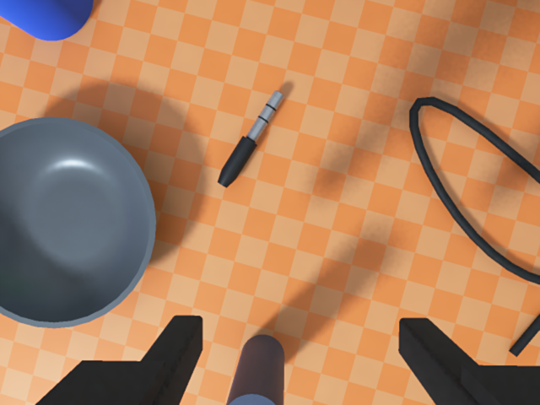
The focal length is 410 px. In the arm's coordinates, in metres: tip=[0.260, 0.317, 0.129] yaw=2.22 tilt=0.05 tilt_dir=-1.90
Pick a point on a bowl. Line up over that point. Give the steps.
Bowl: pixel (69, 223)
Where the gripper would land: (296, 294)
Gap right in the image ≈ -0.124 m
Gap up in the image ≈ 0.039 m
Image right, in the arm's axes = (cos(yaw), sin(yaw)) = (cos(2.22), sin(2.22)) = (-0.605, 0.797)
Image up, in the arm's axes = (-sin(yaw), cos(yaw)) = (-0.797, -0.605)
Move = gap right × image right + gap up × image up = -0.124 × (-0.605, 0.797) + 0.039 × (-0.797, -0.605) = (0.044, -0.122) m
New position = tip + move = (0.260, 0.317) + (0.044, -0.122) = (0.304, 0.195) m
Length of the move = √(0.044² + (-0.122)²) = 0.130 m
Lined up already (within 0.02 m)? 0.130 ≥ 0.02, so no
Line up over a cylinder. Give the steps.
Cylinder: pixel (259, 373)
Where the gripper would land: (296, 294)
Gap right in the image ≈ -0.017 m
Gap up in the image ≈ -0.022 m
Image right, in the arm's axes = (cos(yaw), sin(yaw)) = (cos(2.22), sin(2.22)) = (-0.605, 0.797)
Image up, in the arm's axes = (-sin(yaw), cos(yaw)) = (-0.797, -0.605)
Move = gap right × image right + gap up × image up = -0.017 × (-0.605, 0.797) + (-0.022) × (-0.797, -0.605) = (0.028, 0.000) m
New position = tip + move = (0.260, 0.317) + (0.028, 0.000) = (0.288, 0.317) m
Length of the move = √(0.028² + 0.000²) = 0.028 m
Lined up already (within 0.02 m)? 0.028 ≥ 0.02, so no
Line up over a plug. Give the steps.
Plug: pixel (249, 142)
Where the gripper would land: (296, 294)
Gap right in the image ≈ -0.025 m
Gap up in the image ≈ 0.082 m
Image right, in the arm's axes = (cos(yaw), sin(yaw)) = (cos(2.22), sin(2.22)) = (-0.605, 0.797)
Image up, in the arm's axes = (-sin(yaw), cos(yaw)) = (-0.797, -0.605)
Move = gap right × image right + gap up × image up = -0.025 × (-0.605, 0.797) + 0.082 × (-0.797, -0.605) = (-0.050, -0.070) m
New position = tip + move = (0.260, 0.317) + (-0.050, -0.070) = (0.210, 0.247) m
Length of the move = √((-0.050)² + (-0.070)²) = 0.086 m
Lined up already (within 0.02 m)? 0.086 ≥ 0.02, so no
